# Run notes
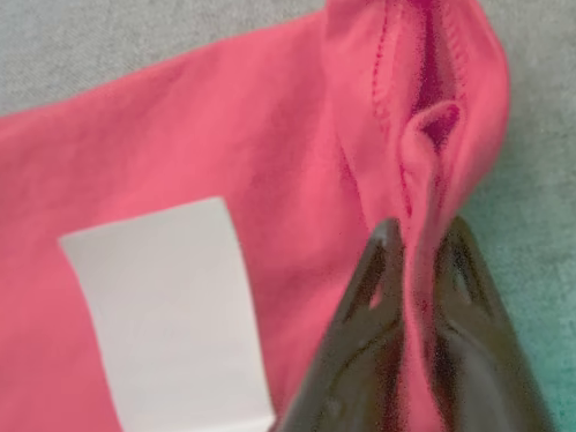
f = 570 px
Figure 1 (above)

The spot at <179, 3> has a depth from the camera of 17 centimeters.
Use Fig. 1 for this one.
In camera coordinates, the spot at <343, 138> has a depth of 11 centimeters.
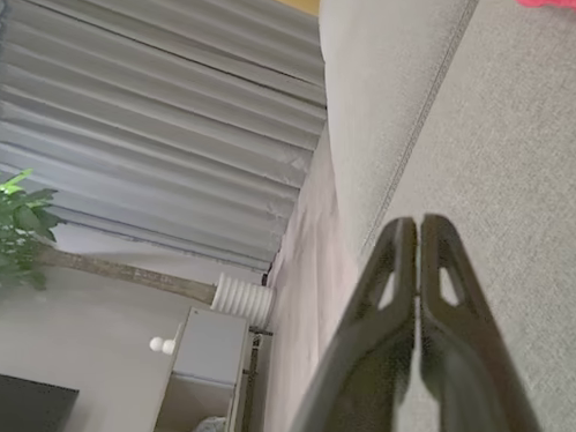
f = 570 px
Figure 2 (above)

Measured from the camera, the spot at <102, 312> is 362 centimeters away.
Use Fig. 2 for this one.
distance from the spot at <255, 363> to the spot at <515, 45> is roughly 345 centimeters
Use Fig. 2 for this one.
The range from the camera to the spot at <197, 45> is 373 centimeters.
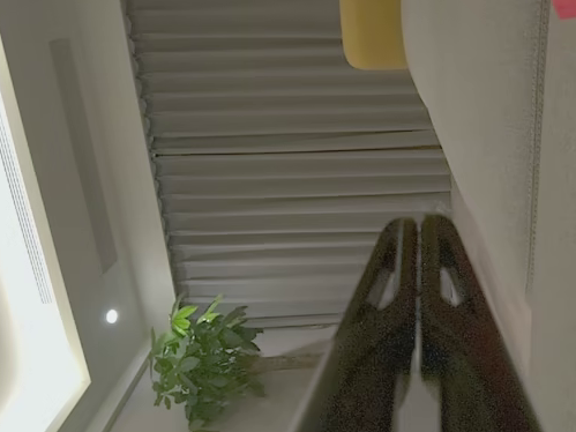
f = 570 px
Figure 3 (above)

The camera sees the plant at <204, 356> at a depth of 356 centimeters.
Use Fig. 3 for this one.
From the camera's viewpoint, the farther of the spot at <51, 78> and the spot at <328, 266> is the spot at <328, 266>.
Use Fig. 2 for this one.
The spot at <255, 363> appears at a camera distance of 358 centimeters.
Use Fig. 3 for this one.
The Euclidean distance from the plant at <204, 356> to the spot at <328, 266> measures 110 centimeters.
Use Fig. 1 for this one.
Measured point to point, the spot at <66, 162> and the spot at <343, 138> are 7 centimeters apart.
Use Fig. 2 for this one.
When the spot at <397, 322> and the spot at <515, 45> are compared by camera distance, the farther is the spot at <515, 45>.
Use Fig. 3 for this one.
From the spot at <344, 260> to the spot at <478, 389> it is 413 centimeters.
